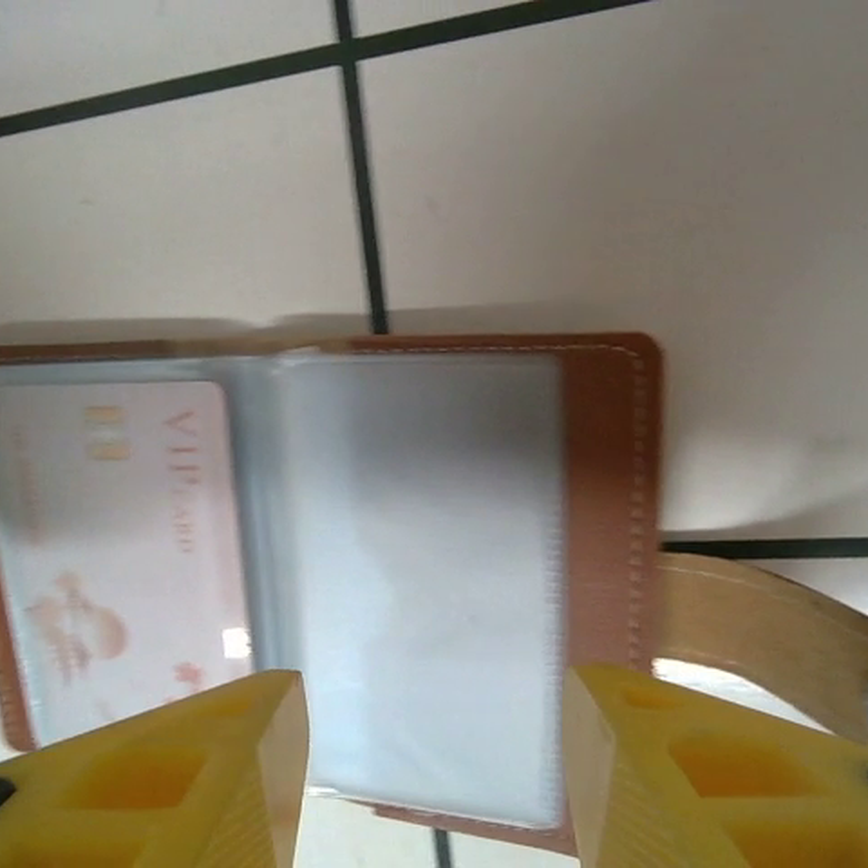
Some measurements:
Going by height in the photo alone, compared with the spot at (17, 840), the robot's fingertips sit higher.
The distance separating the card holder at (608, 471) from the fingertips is 0.058 metres.
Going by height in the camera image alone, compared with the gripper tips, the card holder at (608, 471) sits higher.
